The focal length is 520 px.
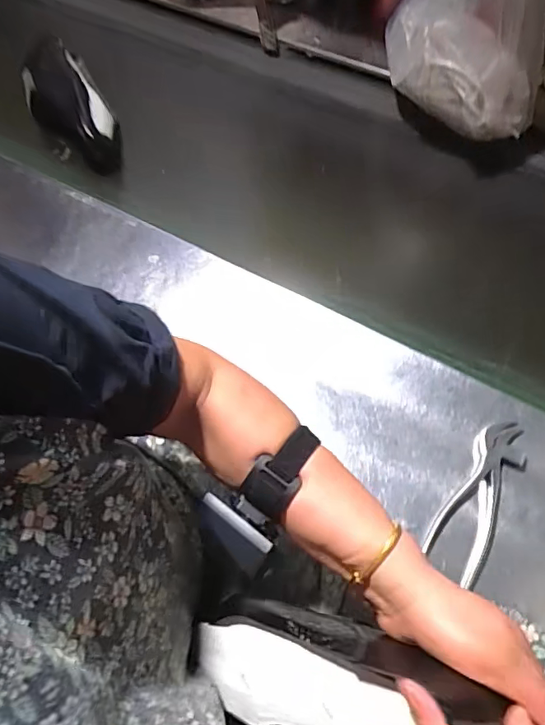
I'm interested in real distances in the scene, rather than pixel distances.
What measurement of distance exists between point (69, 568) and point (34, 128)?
2.739ft

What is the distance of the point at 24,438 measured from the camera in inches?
9.91

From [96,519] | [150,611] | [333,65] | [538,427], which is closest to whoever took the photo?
[96,519]

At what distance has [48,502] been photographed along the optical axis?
273mm

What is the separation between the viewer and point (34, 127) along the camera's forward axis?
878mm

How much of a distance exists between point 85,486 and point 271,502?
13.9 centimetres

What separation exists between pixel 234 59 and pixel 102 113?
30.1cm

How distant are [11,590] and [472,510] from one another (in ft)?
1.484

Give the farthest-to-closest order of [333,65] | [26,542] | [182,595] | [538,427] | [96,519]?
[333,65], [538,427], [182,595], [96,519], [26,542]

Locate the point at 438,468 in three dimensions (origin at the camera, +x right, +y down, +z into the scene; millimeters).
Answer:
(182, 116, 571)

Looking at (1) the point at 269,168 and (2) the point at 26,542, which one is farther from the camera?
(1) the point at 269,168

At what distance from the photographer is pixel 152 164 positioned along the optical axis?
101.1 cm

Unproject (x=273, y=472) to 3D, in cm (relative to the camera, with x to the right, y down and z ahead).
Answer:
(0.1, 7.8, 36.9)

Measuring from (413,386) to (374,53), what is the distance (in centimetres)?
62.2

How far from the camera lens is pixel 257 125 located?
0.904 m

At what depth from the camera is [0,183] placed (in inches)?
30.81

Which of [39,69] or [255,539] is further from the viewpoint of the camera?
[39,69]

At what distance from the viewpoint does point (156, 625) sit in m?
0.371

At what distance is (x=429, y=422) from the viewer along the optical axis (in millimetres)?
594

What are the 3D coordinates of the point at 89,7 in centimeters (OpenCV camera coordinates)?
(-36.4, -70.7, 103.4)

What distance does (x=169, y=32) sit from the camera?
98.7 centimetres

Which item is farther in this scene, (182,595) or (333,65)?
(333,65)

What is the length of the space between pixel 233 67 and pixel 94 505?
852mm
